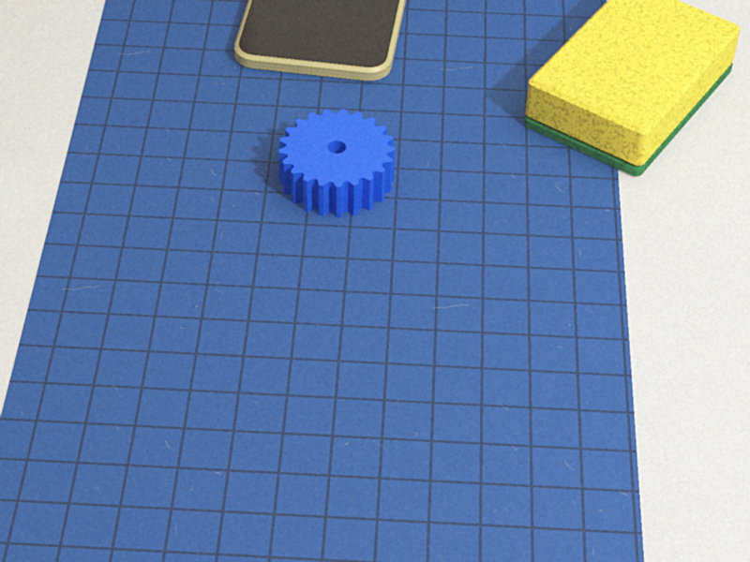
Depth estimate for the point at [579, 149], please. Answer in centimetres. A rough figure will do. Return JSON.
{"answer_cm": 82}
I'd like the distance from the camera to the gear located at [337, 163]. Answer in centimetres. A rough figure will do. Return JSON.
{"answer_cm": 78}
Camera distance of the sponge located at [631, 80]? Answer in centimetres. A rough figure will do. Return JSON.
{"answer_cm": 81}
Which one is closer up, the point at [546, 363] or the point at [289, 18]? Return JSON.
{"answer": "point at [546, 363]"}
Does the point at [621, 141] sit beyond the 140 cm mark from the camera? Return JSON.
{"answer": false}
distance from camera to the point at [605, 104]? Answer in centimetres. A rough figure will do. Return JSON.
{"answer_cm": 80}
